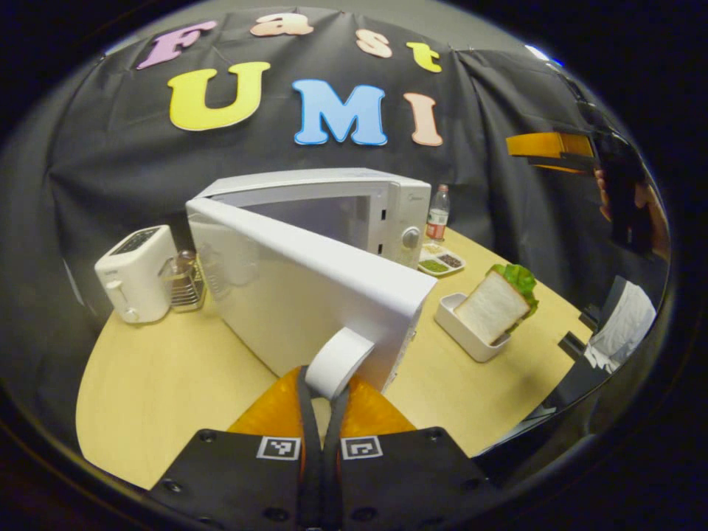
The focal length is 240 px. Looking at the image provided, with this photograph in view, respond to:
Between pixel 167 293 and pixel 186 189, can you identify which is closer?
pixel 167 293

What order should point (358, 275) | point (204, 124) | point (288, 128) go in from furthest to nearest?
point (288, 128)
point (204, 124)
point (358, 275)

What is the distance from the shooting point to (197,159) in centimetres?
52.8

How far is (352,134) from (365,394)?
892 mm

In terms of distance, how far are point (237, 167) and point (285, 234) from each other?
63.4 centimetres

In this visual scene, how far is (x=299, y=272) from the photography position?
14.6 centimetres

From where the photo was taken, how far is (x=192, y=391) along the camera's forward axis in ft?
0.818

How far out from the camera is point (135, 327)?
1.090ft

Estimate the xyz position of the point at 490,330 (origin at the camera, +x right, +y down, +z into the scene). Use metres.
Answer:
(0.258, 0.131, 0.371)

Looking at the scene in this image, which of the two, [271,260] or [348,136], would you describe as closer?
[271,260]

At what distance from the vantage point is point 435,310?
49.7 cm

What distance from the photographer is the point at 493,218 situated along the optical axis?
1040 mm

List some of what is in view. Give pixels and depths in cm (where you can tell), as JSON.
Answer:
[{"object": "plastic bottle", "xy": [437, 214], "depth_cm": 70.5}, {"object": "white toaster", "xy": [134, 273], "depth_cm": 29.9}, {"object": "sandwich", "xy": [495, 303], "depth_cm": 37.1}, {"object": "white microwave", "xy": [396, 207], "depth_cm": 43.8}, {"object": "wooden table", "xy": [164, 384], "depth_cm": 24.1}, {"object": "glass jar", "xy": [184, 279]}]

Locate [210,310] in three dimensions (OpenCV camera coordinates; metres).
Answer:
(-0.308, 0.111, 0.435)

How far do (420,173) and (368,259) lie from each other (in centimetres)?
94.3

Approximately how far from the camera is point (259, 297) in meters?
0.206

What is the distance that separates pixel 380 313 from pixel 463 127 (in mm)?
1202

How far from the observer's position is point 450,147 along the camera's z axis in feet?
2.927
